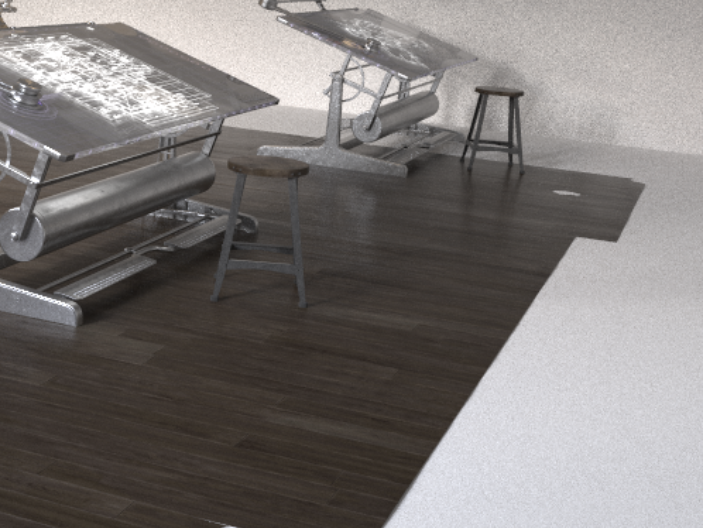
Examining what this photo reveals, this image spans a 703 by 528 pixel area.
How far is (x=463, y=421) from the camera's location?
380 cm

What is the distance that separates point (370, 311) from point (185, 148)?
352 cm

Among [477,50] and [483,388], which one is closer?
[483,388]

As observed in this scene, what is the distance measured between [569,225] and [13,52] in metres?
3.20

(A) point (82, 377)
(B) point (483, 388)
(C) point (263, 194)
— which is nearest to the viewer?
(A) point (82, 377)

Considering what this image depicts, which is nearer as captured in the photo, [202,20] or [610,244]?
[610,244]

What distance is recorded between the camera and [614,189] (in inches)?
311

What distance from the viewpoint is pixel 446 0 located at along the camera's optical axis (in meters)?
10.0

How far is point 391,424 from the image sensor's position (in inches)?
146

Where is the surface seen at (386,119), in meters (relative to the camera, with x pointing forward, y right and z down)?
(7.87, 0.22, -0.91)

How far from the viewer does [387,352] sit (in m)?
4.35

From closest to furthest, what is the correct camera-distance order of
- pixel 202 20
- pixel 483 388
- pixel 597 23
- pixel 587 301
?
pixel 483 388 → pixel 587 301 → pixel 597 23 → pixel 202 20

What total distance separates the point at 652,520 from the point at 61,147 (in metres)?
2.12

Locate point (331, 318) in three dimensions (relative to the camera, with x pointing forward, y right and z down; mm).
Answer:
(4671, -79, 199)

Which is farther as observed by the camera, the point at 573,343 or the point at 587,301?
the point at 587,301

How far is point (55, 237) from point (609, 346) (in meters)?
2.04

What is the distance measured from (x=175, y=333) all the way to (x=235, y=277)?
2.71 ft

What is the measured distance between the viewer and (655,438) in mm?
3836

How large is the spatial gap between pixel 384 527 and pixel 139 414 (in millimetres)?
872

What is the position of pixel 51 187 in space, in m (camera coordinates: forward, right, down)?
(6.49, -1.59, -0.40)

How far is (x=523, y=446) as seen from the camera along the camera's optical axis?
366 centimetres

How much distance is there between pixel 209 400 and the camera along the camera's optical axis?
3739 millimetres

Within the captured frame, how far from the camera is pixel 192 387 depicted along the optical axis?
3.83 meters
